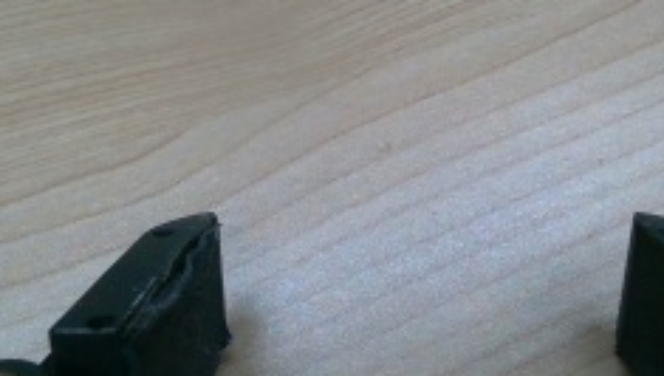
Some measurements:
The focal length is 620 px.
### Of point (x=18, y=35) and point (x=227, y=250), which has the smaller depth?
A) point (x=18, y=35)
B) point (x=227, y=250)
B)

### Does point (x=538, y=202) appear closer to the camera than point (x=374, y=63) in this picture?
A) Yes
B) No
A)

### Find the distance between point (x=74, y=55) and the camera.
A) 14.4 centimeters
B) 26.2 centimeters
A)

